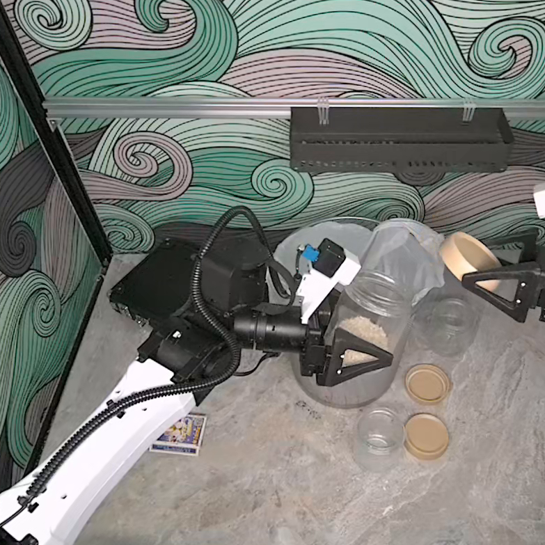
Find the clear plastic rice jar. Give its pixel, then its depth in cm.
(452, 325), 99.5 cm
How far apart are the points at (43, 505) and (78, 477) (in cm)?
3.1
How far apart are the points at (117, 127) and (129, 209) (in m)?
0.217
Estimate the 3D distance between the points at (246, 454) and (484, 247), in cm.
57.0
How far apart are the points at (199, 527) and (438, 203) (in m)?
0.834
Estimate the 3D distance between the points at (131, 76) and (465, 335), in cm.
81.0
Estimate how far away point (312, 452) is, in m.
0.917
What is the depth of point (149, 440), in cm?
48.1
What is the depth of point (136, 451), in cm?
47.1
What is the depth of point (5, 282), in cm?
90.0
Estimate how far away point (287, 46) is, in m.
0.905
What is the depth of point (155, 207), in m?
1.178
